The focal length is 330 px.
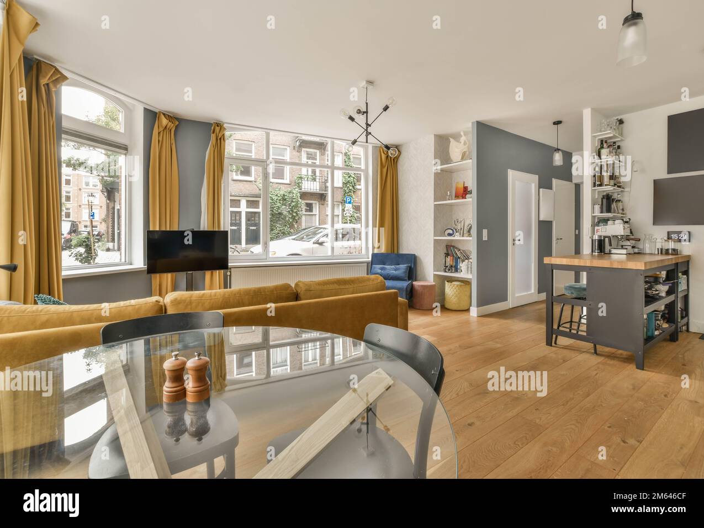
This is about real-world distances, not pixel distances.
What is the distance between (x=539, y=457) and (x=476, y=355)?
1.47 metres

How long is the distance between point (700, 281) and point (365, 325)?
156 inches

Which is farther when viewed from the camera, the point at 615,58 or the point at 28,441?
the point at 615,58

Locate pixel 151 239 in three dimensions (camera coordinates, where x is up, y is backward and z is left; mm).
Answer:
(285, -3916, 2381)

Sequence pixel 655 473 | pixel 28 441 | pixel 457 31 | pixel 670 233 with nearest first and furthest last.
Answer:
pixel 28 441 → pixel 655 473 → pixel 457 31 → pixel 670 233

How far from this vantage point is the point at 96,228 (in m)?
3.94

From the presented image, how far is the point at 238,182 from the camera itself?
5.10 meters

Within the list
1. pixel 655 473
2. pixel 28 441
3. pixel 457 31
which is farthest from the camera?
pixel 457 31

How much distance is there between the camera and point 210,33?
2.65m

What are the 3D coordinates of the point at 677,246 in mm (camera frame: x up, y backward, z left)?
(199, -3739, -3734)

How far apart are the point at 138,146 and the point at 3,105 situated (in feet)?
6.04

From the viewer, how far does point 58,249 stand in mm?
3096

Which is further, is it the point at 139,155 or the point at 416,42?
the point at 139,155

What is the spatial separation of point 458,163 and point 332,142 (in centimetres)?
218

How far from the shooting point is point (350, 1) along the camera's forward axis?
2280 mm

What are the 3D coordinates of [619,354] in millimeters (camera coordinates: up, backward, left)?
(-855, -3091, -2529)

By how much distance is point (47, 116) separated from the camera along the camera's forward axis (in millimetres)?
3024

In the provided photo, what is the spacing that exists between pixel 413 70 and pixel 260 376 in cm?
320

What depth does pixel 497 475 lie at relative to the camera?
151cm

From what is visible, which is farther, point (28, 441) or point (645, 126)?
point (645, 126)

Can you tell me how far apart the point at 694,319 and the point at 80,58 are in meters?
6.89

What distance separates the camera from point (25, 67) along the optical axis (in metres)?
2.96

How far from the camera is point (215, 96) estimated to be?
151 inches
